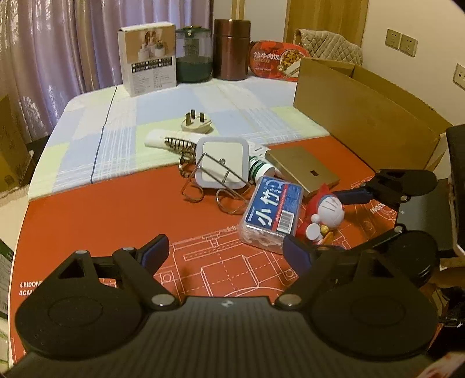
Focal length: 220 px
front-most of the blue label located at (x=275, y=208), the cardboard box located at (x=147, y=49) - the blue label
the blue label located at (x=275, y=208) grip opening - 5 cm
